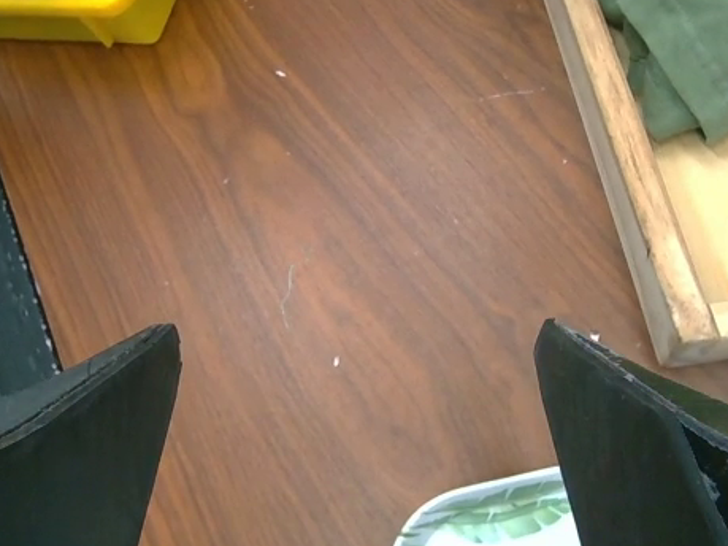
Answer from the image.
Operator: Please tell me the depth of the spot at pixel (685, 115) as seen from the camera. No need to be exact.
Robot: 32 cm
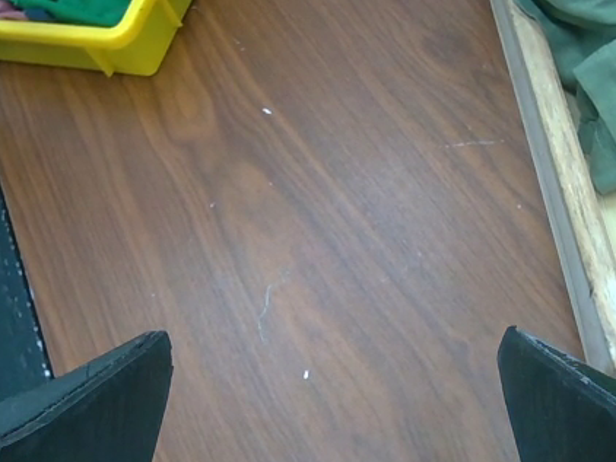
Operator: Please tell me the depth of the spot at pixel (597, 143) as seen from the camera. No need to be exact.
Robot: 33 cm
